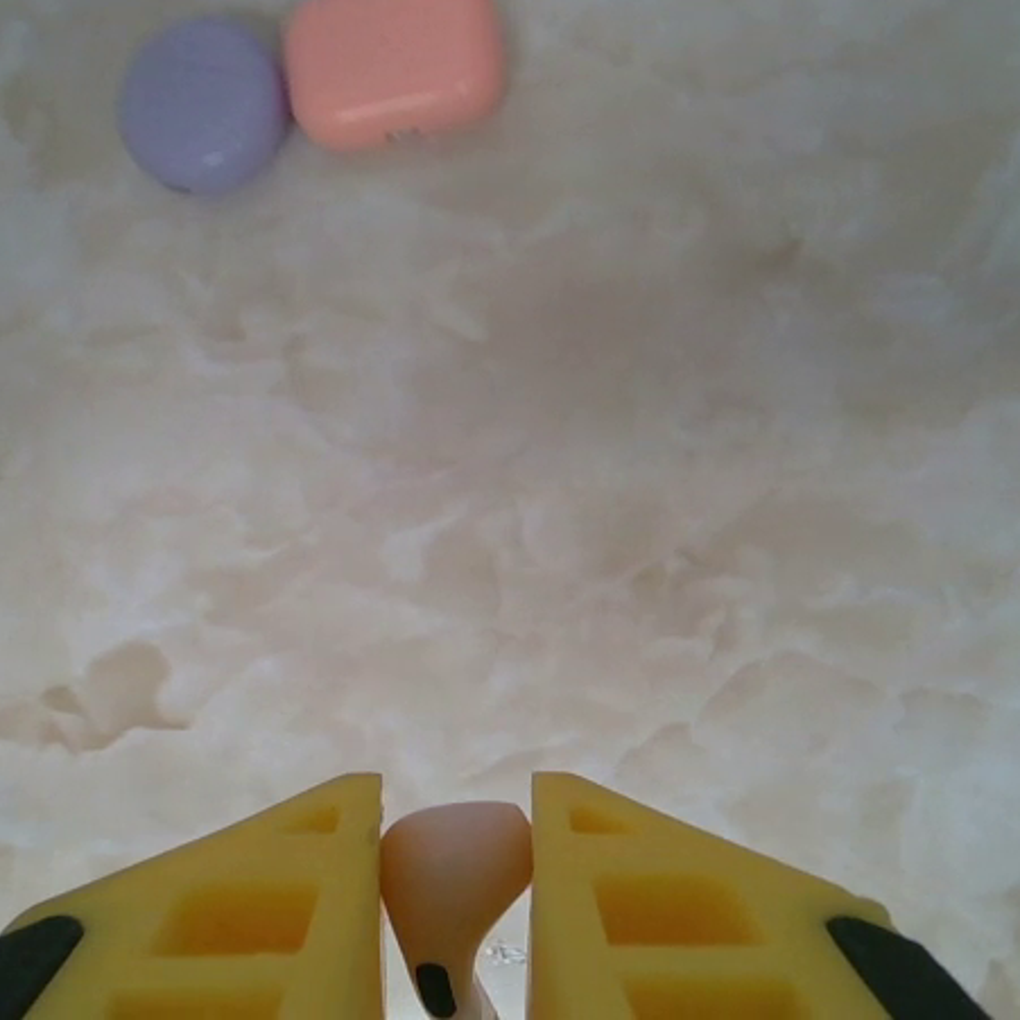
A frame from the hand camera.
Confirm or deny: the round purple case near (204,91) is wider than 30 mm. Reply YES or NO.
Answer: YES
